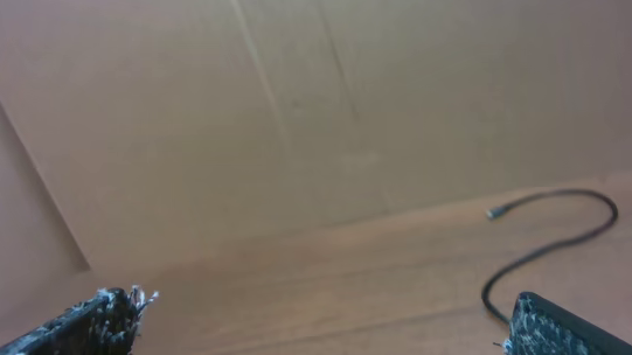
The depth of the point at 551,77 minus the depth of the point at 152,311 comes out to -14 cm.
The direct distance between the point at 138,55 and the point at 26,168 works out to 53 cm.
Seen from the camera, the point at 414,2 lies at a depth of 53 cm.
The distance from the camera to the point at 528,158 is 56 cm.
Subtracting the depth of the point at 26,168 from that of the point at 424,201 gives -35 cm.
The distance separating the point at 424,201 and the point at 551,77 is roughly 26 cm.
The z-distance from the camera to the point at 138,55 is 72 cm.
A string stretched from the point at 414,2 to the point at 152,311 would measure 65 cm.
